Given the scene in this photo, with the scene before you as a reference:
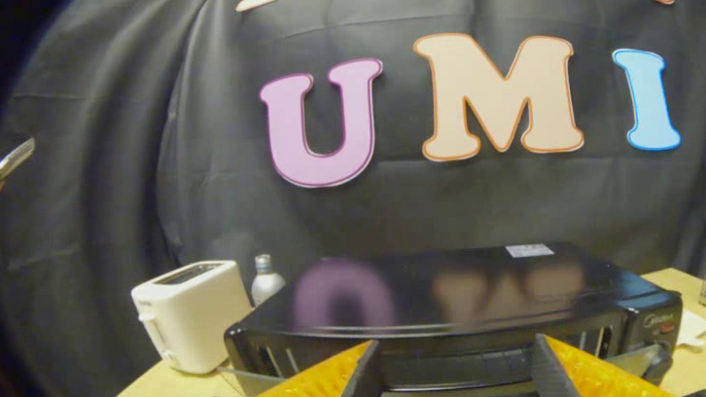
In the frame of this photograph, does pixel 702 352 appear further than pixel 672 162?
No

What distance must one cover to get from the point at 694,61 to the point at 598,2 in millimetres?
346

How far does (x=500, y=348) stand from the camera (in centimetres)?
14.6

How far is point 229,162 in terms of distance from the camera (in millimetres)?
762

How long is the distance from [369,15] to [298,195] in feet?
1.641

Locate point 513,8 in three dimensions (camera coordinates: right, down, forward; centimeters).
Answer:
(31.1, -51.9, 54.2)

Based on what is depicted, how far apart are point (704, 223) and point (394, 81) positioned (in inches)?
35.91

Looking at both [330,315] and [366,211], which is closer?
[330,315]

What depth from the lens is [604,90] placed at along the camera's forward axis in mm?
504

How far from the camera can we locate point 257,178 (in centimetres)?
74.3

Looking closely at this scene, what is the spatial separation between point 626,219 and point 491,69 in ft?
1.602

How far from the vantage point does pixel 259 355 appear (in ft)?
0.608

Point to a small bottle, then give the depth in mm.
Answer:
[265,277], 485 mm

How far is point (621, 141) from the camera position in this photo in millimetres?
502

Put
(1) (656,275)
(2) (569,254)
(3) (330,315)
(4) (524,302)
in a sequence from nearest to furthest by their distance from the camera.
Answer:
(4) (524,302) < (3) (330,315) < (2) (569,254) < (1) (656,275)

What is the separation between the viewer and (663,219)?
1.570 feet

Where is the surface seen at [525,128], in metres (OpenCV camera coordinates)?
(0.332, -0.168, 0.555)

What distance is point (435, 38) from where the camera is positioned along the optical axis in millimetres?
586
